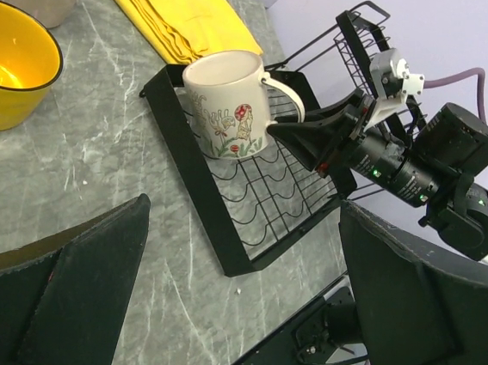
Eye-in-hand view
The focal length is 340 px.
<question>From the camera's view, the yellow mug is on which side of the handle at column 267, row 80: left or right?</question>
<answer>Left</answer>
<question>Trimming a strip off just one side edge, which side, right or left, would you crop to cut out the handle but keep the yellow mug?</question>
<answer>Right</answer>
